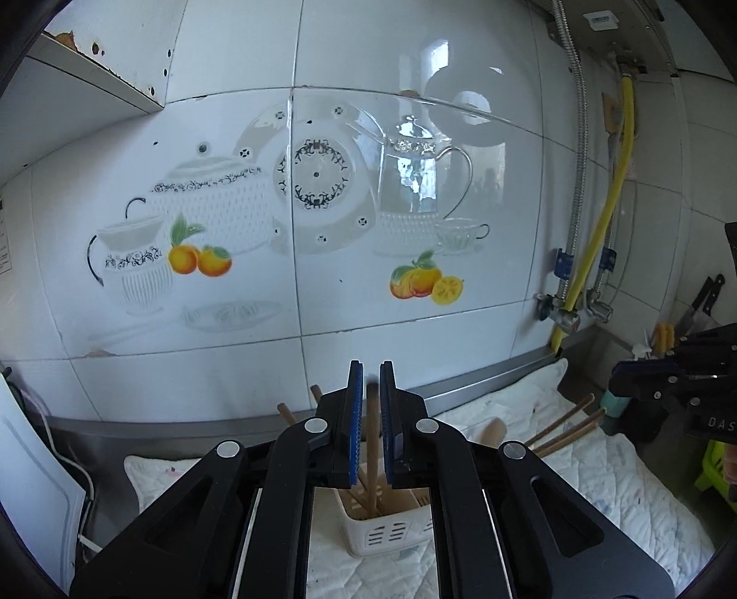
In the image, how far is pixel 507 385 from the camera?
421 mm

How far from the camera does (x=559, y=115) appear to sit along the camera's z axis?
0.294 m

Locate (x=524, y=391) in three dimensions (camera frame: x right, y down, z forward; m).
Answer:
(0.273, 0.167, 0.433)

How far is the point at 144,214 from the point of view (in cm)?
19.2

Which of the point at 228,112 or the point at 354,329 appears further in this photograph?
the point at 354,329

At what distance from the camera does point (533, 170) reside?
314mm

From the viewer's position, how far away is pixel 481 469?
0.067 m

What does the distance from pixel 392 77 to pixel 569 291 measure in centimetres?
44.9

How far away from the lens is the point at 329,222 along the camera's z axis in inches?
10.23

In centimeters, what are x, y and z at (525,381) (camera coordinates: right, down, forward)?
(26.5, 14.3, 42.3)

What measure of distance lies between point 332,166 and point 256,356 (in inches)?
8.24

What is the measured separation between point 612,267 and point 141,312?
0.698 meters

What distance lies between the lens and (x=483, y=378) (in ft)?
1.324

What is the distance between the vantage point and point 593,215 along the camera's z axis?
1.289 ft

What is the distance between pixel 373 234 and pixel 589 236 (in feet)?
1.396

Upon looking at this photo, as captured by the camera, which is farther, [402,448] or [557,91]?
[557,91]

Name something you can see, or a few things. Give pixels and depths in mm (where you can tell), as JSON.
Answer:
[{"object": "chopstick", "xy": [372, 443]}, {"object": "white basket", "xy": [387, 535], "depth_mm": 209}]

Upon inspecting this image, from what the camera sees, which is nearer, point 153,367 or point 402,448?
point 402,448
